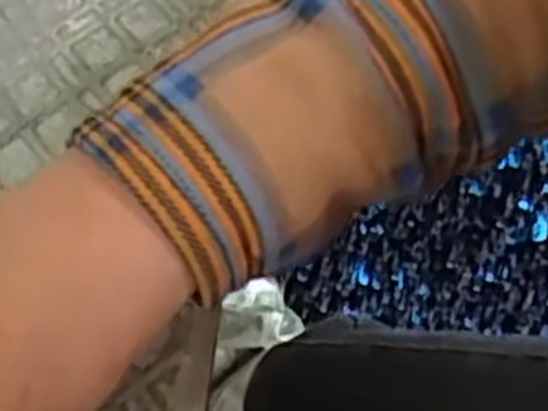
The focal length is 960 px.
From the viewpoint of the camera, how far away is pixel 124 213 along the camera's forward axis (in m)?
0.226

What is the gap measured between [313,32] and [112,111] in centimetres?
5.6

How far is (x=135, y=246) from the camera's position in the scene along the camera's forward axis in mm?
225

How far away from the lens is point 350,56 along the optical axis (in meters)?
0.248

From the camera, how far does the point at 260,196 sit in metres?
0.235

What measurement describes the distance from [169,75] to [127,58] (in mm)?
106

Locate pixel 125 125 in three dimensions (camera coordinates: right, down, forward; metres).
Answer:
(-0.037, -0.020, 0.238)

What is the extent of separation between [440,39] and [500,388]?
0.272 meters

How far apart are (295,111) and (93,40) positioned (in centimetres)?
13.7

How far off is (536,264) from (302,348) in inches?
18.13

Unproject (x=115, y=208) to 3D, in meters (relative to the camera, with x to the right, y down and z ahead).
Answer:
(-0.038, 0.001, 0.227)

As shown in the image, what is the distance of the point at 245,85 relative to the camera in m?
0.239

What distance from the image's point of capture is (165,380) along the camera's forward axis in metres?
0.296

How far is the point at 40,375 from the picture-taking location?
8.51 inches

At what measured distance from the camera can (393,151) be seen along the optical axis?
25.5 centimetres

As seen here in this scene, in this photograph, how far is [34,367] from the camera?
0.215 meters

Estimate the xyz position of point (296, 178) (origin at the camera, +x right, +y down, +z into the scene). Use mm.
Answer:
(5, -7, 240)
